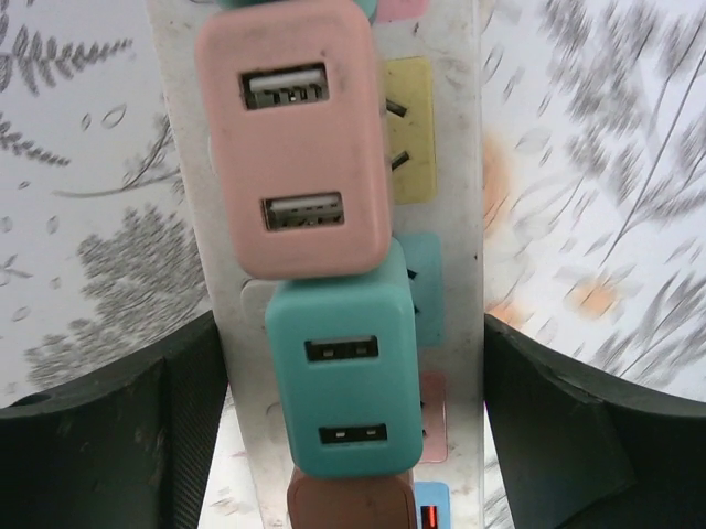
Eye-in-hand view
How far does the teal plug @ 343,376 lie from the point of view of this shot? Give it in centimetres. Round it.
9 cm

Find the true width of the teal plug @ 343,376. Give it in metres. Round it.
0.03 m

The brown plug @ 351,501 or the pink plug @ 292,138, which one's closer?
the pink plug

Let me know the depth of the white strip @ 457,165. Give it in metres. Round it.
0.11 m

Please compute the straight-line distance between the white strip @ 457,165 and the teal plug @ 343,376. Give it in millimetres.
58 mm

